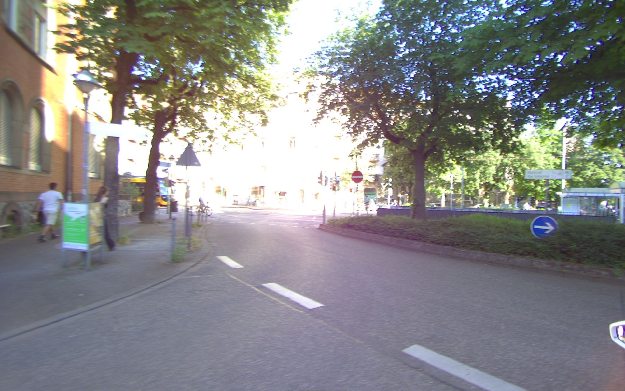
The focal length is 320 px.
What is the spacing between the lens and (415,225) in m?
11.4

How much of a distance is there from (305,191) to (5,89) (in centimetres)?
3935

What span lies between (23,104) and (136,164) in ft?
178

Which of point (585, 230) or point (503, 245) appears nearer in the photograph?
point (585, 230)

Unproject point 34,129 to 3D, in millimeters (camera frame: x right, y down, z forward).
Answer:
(-10646, -2473, 12162)

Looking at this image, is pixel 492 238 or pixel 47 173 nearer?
pixel 492 238

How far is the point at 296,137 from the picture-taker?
4905 centimetres

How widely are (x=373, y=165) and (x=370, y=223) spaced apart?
43835 millimetres

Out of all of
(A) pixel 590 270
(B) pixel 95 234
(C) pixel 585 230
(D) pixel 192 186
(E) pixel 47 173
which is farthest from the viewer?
(D) pixel 192 186

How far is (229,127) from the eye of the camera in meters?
20.2

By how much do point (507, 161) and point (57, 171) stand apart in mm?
41625

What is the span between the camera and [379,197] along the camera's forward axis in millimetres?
56030

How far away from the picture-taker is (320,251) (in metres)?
8.98

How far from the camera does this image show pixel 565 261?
739 centimetres

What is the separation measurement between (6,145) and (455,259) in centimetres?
1418

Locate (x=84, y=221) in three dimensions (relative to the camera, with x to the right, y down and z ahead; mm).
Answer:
(-4383, 422, 6088)

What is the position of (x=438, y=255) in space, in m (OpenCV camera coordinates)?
(3.52, 1.57, 9.11)

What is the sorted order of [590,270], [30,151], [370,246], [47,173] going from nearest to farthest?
[590,270] → [370,246] → [30,151] → [47,173]

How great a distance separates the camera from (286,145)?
49.6 m

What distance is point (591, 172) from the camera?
38635mm

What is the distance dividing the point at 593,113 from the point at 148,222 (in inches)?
752

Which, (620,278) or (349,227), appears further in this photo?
(349,227)

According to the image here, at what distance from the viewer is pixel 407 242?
10.9m
